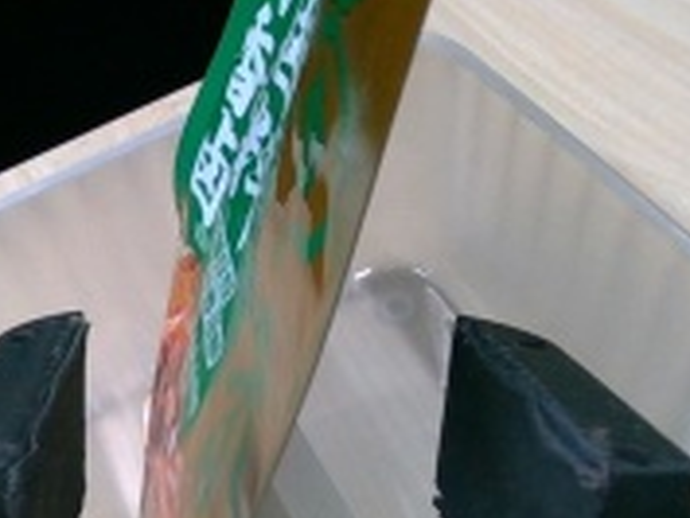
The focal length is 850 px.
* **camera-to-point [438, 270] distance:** 31 centimeters.
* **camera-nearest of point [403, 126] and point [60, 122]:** Point [403, 126].
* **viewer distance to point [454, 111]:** 26 centimeters.
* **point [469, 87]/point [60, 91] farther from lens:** Point [60, 91].
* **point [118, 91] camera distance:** 89 centimeters.
